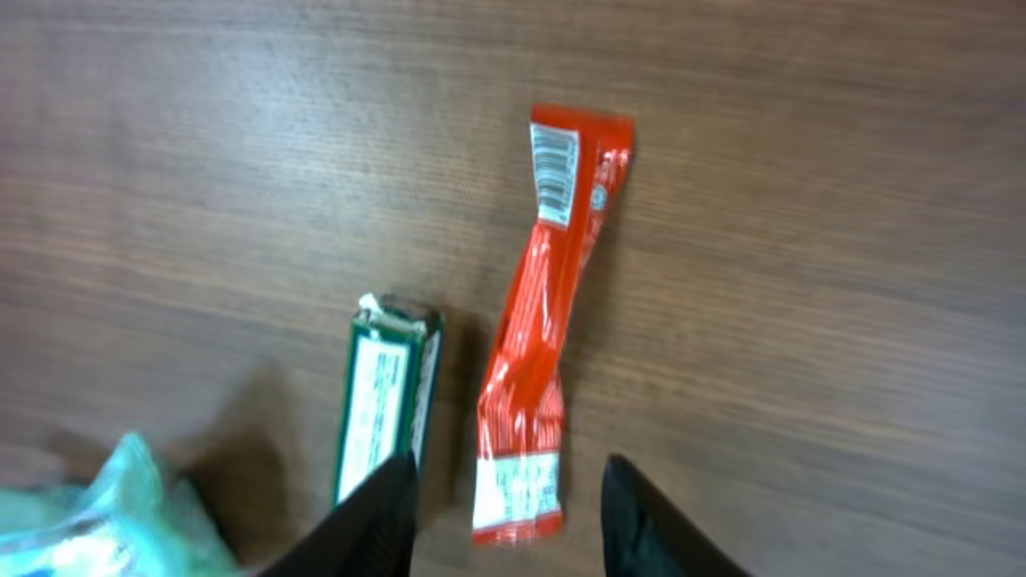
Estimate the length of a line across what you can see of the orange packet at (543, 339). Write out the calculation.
Physical size: about 14.8 cm
Edges: (506, 541), (586, 111)
Size in pixels = sqrt((586 - 506)^2 + (541 - 111)^2) = 437 px
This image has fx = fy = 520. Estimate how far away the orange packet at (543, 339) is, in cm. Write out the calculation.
Depth = focal length * physical size / size in pixels = 520 * 14.8 / 437 = 17.6 cm
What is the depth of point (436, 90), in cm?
18.4
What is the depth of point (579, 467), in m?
0.188
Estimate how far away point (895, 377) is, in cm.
16.7
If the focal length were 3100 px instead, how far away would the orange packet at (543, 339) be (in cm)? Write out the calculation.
Depth = focal length * physical size / size in pixels = 3100 * 14.8 / 437 = 105.0 cm
